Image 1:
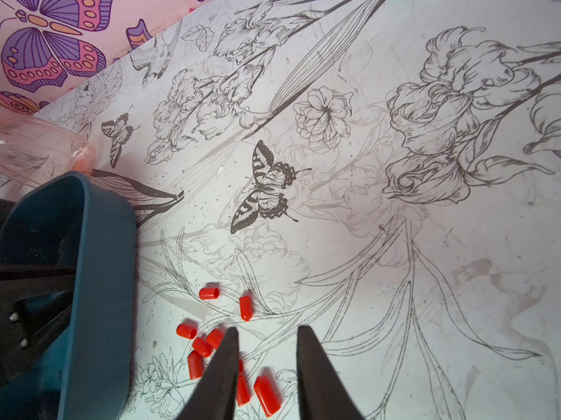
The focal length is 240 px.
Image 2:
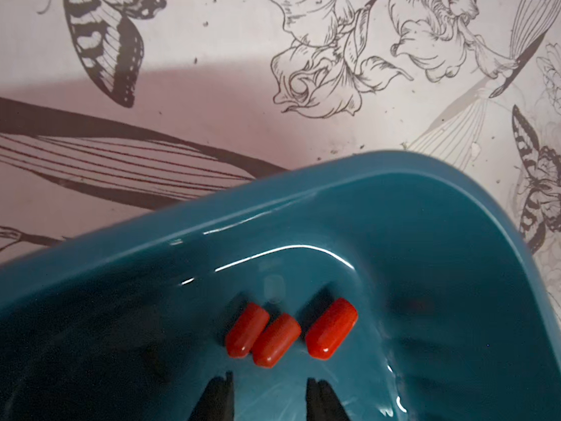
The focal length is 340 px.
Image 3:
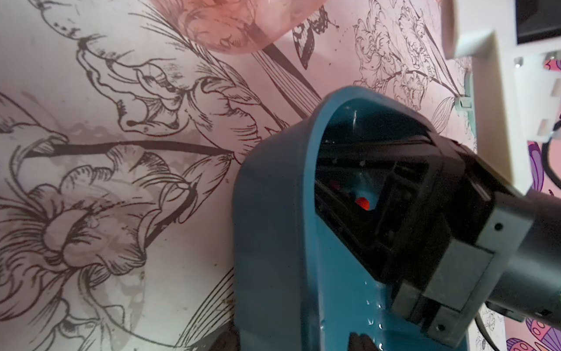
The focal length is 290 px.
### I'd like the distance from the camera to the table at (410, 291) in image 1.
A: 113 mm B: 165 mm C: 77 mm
B

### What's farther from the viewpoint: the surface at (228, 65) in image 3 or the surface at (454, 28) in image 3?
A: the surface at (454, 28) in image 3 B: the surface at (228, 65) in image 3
B

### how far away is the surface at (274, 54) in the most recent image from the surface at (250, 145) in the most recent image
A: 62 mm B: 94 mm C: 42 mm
A

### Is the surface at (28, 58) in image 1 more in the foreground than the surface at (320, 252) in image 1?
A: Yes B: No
B

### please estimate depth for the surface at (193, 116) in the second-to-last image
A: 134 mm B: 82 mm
A

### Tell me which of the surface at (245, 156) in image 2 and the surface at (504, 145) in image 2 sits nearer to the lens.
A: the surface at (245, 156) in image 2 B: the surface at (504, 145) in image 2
A

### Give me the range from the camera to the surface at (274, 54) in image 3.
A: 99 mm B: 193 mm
B

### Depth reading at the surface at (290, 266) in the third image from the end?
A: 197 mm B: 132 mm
A

